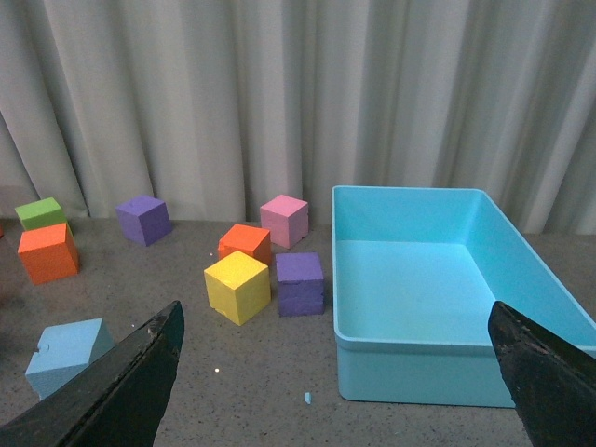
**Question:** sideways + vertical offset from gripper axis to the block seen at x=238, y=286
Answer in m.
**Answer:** left by 0.081 metres / down by 0.215 metres

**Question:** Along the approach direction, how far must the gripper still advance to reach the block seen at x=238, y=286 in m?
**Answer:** around 0.276 metres

